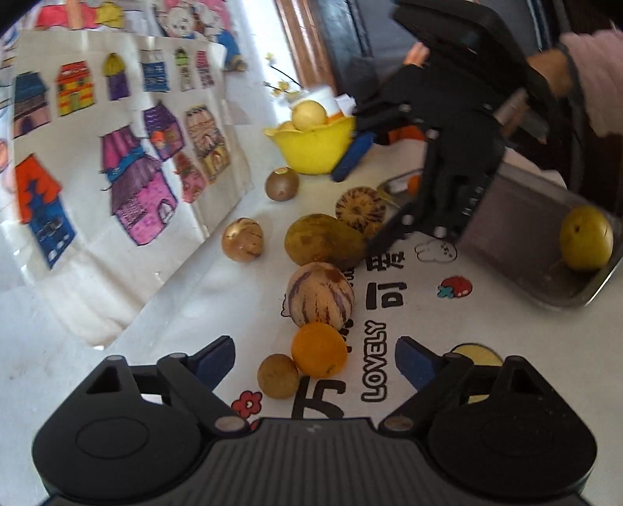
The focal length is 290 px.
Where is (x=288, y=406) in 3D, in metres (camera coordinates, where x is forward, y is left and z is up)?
(0.161, 0.015, -0.082)

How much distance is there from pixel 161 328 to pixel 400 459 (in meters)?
0.256

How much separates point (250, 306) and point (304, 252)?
0.068 m

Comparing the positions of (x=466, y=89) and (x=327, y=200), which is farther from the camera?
(x=327, y=200)

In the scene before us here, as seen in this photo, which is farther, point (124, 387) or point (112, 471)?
point (124, 387)

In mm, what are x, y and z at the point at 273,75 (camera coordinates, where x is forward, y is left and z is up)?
(482, 83, 392)

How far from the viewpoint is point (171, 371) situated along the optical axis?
8.1 centimetres

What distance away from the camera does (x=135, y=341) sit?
0.213 m

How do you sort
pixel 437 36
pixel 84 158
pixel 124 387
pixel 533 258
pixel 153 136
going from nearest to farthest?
pixel 124 387
pixel 437 36
pixel 84 158
pixel 533 258
pixel 153 136

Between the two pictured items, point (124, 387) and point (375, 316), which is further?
point (375, 316)

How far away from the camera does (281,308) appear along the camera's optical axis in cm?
23.8

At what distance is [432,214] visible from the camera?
173 mm

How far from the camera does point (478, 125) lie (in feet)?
0.449

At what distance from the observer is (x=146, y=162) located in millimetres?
231

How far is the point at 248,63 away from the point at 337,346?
545 millimetres

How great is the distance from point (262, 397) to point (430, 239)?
0.681 ft

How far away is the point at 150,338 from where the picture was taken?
229 millimetres

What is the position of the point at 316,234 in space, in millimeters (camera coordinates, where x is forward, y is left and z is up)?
(235, -2, 30)

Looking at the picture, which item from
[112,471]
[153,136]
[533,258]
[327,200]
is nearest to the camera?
[112,471]

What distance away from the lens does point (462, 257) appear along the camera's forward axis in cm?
23.2

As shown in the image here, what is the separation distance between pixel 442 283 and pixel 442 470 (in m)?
0.192

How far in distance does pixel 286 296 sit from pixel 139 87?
254 mm

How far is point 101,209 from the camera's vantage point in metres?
0.185
